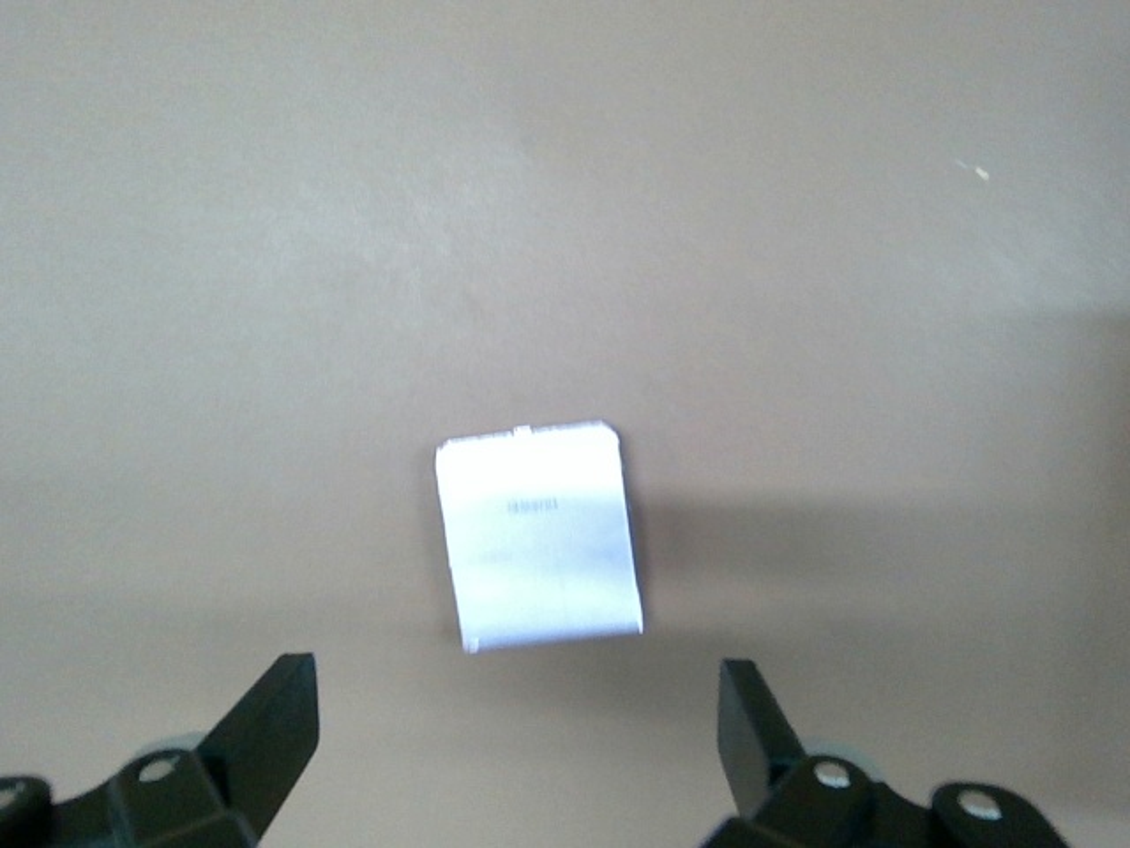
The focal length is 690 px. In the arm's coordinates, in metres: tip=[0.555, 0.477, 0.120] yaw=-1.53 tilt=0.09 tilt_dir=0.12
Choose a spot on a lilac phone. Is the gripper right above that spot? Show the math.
Lilac phone: pixel (537, 536)
Spot straight below the gripper: (542, 568)
Gap right in the image ≈ -0.001 m
Gap up in the image ≈ 0.013 m
Image right, in the arm's axes = (cos(yaw), sin(yaw)) = (cos(-1.53), sin(-1.53)) = (0.041, -0.999)
Image up, in the arm's axes = (-sin(yaw), cos(yaw)) = (0.999, 0.041)
Move = gap right × image right + gap up × image up = -0.001 × (0.041, -0.999) + 0.013 × (0.999, 0.041) = (0.013, 0.002) m
New position = tip + move = (0.555, 0.477) + (0.013, 0.002) = (0.568, 0.479) m
Distance to move = √(0.013² + 0.002²) = 0.013 m
Lined up (within 0.02 m)? 0.013 < 0.02, so yes
